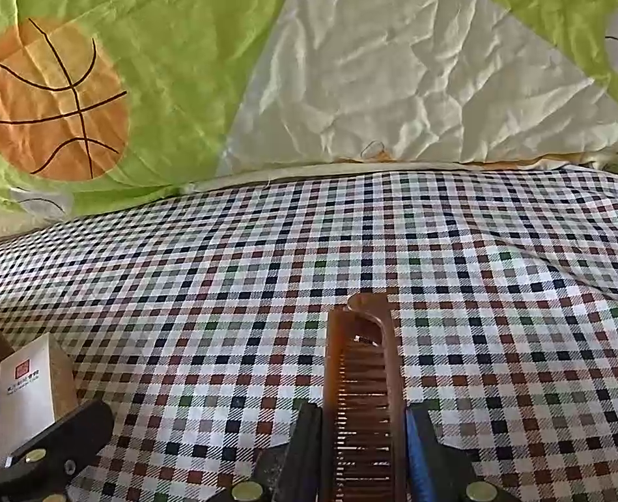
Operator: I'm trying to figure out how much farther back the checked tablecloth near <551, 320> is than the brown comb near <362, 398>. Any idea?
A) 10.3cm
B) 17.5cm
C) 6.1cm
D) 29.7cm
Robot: C
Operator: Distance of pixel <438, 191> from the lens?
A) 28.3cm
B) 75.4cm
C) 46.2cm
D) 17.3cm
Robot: A
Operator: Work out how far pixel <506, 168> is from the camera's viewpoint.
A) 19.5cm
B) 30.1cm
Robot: B
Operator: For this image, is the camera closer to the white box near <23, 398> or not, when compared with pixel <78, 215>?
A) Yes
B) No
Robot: A
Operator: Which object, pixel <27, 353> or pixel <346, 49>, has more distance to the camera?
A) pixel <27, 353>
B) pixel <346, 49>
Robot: B
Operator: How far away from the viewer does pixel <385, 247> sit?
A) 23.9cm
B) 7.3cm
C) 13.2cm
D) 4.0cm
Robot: A
